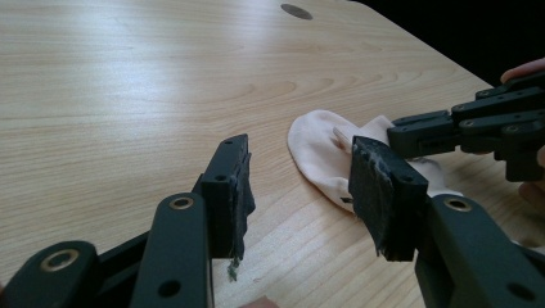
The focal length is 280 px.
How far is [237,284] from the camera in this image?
0.360 ft

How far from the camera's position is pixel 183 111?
172mm

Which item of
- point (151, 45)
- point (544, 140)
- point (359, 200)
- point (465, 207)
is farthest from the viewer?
point (151, 45)

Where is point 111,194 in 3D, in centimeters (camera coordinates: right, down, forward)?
(-6.9, 1.8, 12.0)

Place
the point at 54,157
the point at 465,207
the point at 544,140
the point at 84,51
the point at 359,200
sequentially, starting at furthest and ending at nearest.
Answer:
the point at 84,51, the point at 544,140, the point at 54,157, the point at 359,200, the point at 465,207

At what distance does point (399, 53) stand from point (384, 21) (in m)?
0.16

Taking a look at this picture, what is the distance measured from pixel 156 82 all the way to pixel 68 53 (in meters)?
0.06

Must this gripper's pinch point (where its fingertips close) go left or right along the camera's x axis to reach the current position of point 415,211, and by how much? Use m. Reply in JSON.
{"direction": "right", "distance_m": 0.027}

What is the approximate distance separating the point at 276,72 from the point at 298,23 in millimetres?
154

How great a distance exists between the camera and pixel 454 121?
17.8cm

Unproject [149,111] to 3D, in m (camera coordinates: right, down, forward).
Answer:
(-0.071, -0.025, 0.163)

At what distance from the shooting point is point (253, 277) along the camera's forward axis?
0.373 ft

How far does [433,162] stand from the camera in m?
0.20

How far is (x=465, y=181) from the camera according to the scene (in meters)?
0.22

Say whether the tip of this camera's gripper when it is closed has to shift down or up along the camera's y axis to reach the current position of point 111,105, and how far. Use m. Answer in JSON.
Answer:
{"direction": "up", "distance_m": 0.034}

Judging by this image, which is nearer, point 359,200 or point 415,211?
point 415,211

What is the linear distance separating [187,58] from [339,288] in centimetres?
19.0

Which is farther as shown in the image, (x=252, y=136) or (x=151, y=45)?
(x=151, y=45)

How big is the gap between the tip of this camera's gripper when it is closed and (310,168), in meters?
0.06

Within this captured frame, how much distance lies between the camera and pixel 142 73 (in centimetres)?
18.6

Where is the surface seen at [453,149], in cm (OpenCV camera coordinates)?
(11.9, -0.3, 18.0)

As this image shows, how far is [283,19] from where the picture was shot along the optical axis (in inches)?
13.86

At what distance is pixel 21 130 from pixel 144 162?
56mm

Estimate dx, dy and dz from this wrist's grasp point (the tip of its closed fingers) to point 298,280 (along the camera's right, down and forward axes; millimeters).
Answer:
(1, 48, 6)

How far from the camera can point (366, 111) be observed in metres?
0.25

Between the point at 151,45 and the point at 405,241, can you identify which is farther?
the point at 151,45

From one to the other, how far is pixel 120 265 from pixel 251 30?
280mm
